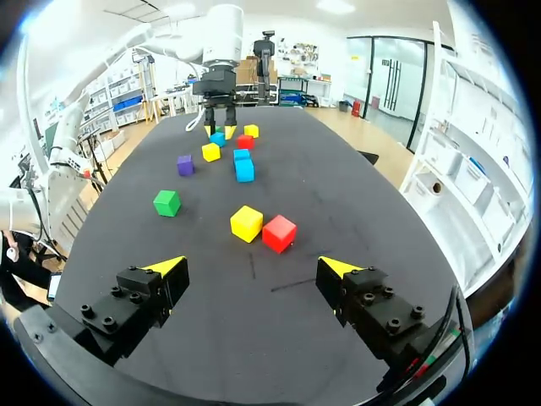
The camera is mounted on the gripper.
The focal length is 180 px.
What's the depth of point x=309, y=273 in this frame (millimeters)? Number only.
193

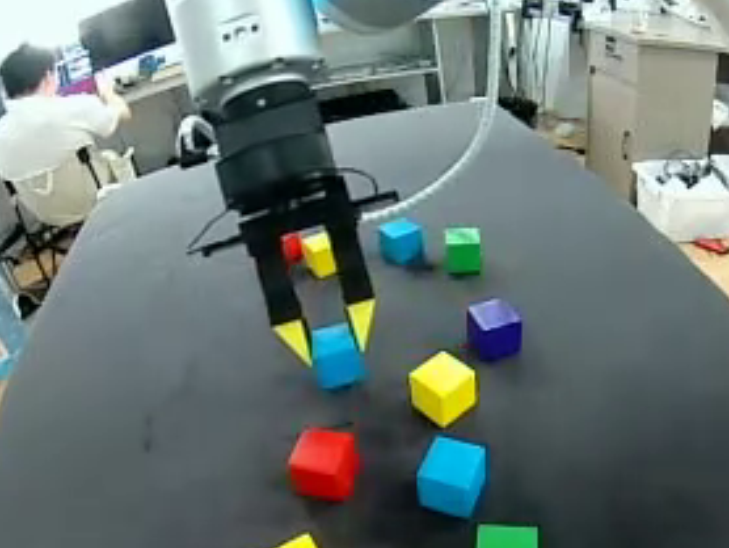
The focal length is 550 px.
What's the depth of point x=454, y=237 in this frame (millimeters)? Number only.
485

